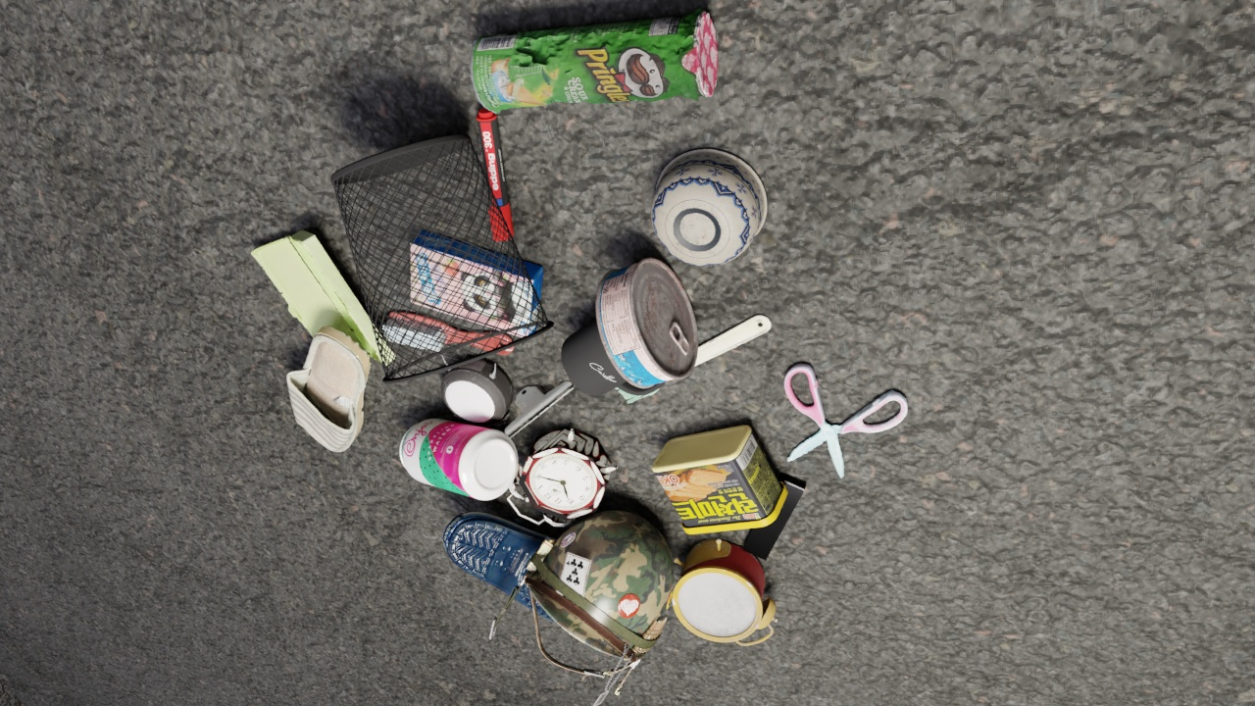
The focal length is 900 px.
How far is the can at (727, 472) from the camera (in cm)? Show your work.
Edges: (697, 433), (748, 529)
Real size across the view ≈ 13.1 cm
Size in the image = √((748 - 697)² + (529 - 433)²) = 109 px
Distance from the camera = focal length · real size / size in the image = 900 · 13.1 / 109 = 108.2 cm
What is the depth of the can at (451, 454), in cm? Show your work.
Edges: (401, 440), (516, 475)
Real size across the view ≈ 15.6 cm
Size in the image = √((516 - 401)² + (475 - 440)²) = 120 px
Distance from the camera = focal length · real size / size in the image = 900 · 15.6 / 120 = 117.0 cm
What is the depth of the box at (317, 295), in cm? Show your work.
Edges: (296, 232), (381, 360)
Real size across the view ≈ 19.2 cm
Size in the image = √((381 - 296)² + (360 - 232)²) = 154 px
Distance from the camera = focal length · real size / size in the image = 900 · 19.2 / 154 = 112.2 cm
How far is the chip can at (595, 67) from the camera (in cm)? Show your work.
Edges: (472, 70), (718, 53)
Real size across the view ≈ 22.4 cm
Size in the image = √((718 - 472)² + (70 - 53)²) = 247 px
Distance from the camera = focal length · real size / size in the image = 900 · 22.4 / 247 = 81.6 cm
